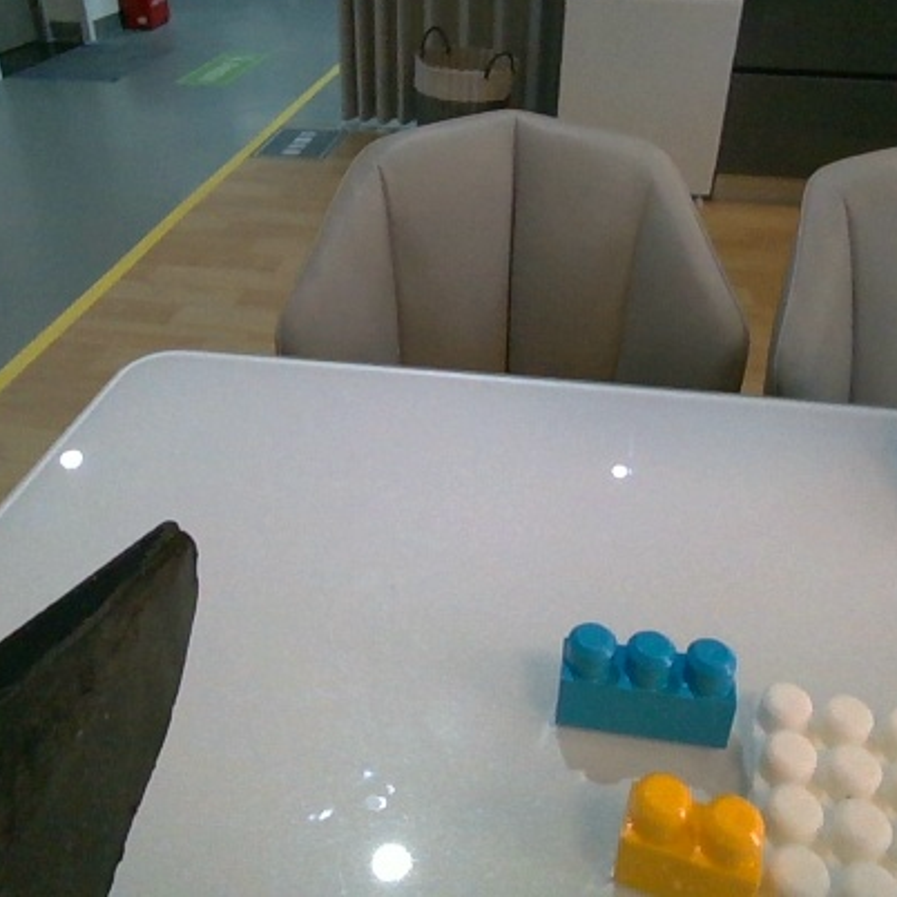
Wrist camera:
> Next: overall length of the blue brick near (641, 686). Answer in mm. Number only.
93
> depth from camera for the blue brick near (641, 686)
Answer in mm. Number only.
475
